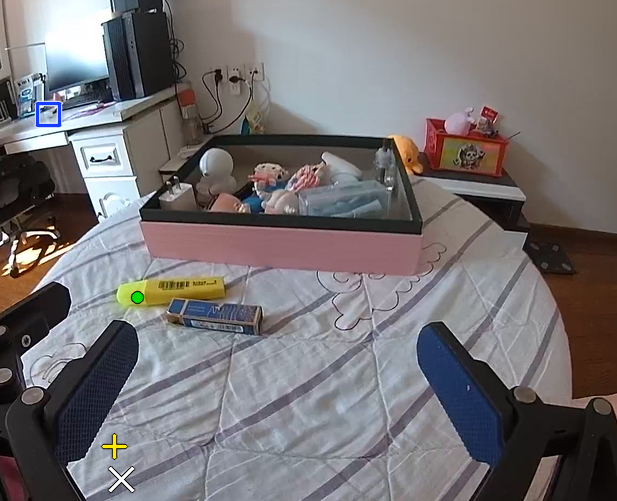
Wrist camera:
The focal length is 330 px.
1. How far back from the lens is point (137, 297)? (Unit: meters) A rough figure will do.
approximately 0.28 metres
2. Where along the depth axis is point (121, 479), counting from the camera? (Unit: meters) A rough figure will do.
approximately 0.15 metres
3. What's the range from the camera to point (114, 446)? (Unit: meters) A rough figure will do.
approximately 0.17 metres
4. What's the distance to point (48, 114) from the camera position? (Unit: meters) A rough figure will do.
approximately 1.31 metres
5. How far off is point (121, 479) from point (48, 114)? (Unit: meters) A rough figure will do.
approximately 1.96 metres
